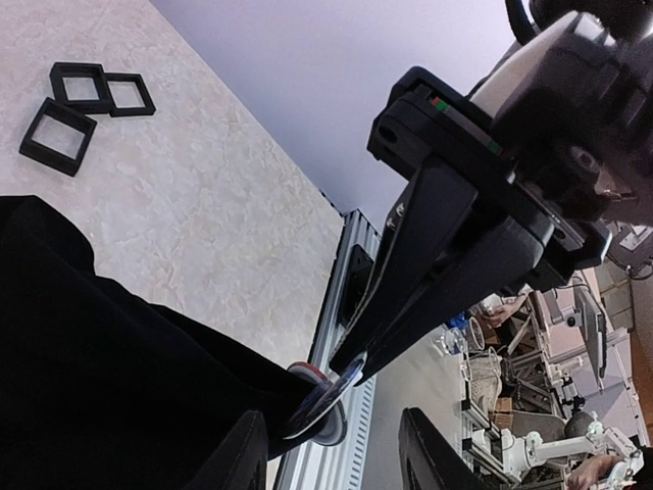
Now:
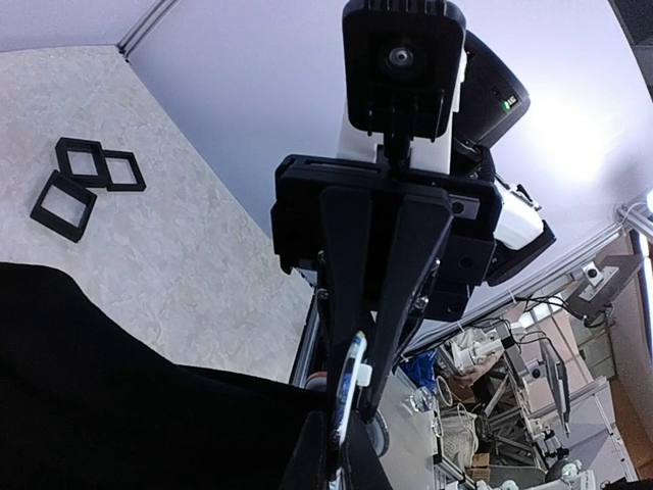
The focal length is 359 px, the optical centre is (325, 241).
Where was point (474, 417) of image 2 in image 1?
[500, 359]
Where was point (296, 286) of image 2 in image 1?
[325, 216]
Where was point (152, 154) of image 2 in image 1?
[163, 76]
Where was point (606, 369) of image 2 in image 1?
[625, 320]
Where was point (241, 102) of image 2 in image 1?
[262, 18]
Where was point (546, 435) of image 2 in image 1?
[564, 382]
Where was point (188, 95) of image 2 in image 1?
[203, 14]
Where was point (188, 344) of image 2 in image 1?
[205, 285]
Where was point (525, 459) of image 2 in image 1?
[543, 405]
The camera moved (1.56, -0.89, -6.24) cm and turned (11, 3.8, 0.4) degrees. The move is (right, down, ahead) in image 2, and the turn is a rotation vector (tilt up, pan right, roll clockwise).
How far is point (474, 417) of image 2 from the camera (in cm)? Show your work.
In image 1: (500, 359)
Lens distortion: too large to triangulate
Depth ≈ 142.5 cm
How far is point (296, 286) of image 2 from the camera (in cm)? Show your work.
In image 1: (325, 216)
Lens distortion: small
With the camera's turn undone = (325, 216) rotated by (-11, -3.8, -0.4) degrees = (301, 285)
Parallax in x = 301 - 296 = 5 px, too small to triangulate
Depth ≈ 73.0 cm
